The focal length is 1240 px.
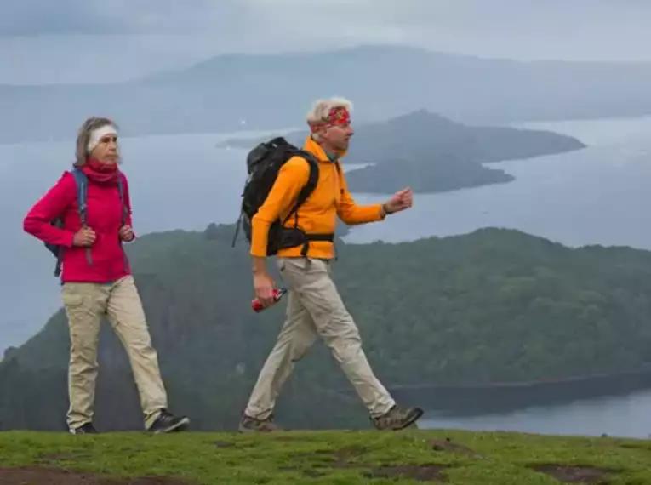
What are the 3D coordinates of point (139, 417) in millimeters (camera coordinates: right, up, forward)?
(-3875, -3636, 25781)

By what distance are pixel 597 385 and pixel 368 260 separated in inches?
527

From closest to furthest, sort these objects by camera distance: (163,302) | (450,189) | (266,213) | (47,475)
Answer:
(47,475), (266,213), (163,302), (450,189)

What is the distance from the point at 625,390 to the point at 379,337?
12.3 metres

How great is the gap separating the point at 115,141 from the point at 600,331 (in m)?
56.2

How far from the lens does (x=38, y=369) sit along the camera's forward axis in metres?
38.0

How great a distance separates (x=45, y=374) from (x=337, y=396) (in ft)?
31.3

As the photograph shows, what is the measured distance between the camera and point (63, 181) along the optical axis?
9430 mm

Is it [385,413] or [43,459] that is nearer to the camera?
[43,459]

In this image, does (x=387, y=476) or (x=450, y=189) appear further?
(x=450, y=189)

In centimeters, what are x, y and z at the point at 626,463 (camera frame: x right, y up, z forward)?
(196, -144, 807)

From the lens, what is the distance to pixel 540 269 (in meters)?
70.2

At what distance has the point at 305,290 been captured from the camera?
9492mm

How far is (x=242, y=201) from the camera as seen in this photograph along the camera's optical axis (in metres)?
9.57

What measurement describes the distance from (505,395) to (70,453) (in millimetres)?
46081

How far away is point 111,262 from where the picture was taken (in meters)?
9.62

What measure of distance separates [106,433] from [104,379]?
2187cm

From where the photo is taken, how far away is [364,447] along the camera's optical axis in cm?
848

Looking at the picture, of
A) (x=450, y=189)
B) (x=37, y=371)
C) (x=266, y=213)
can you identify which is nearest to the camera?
(x=266, y=213)

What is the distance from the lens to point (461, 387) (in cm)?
5500

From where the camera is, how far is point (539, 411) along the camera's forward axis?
159 ft

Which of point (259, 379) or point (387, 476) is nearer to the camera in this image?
point (387, 476)

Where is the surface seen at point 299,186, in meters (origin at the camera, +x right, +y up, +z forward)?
(-0.20, 0.41, 9.22)
